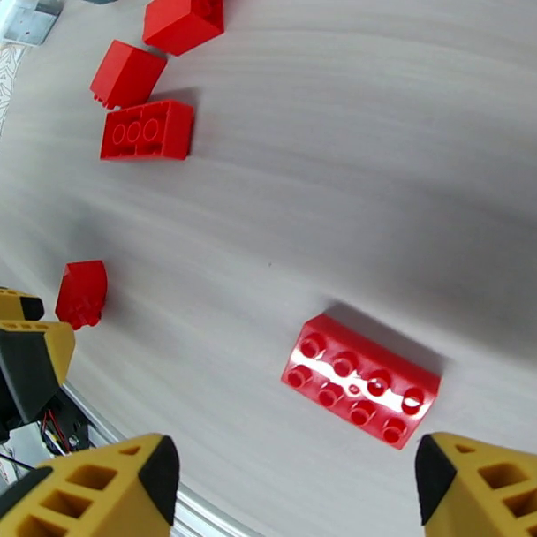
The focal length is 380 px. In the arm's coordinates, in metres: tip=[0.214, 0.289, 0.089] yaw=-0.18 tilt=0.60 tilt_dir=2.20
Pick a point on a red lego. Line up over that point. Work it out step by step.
Red lego: at (341, 370)
Where the gripper would land: (373, 387)
Offset right in the picture ≈ -0.014 m
Offset up in the picture ≈ 0.006 m
Picture right, in the arm's axes = (cos(yaw), sin(yaw)) = (cos(-0.18), sin(-0.18)) = (0.984, -0.179)
Picture up, in the arm's axes = (-sin(yaw), cos(yaw)) = (0.179, 0.984)
Move = offset right × picture right + offset up × picture up = -0.014 × (0.984, -0.179) + 0.006 × (0.179, 0.984) = (-0.013, 0.008) m
Target = tip + move = (0.214, 0.289) + (-0.013, 0.008) = (0.201, 0.297) m
Length of the move = √((-0.013)² + 0.008²) = 0.015 m
Lined up before the move (within 0.02 m)? 0.015 < 0.02, so yes
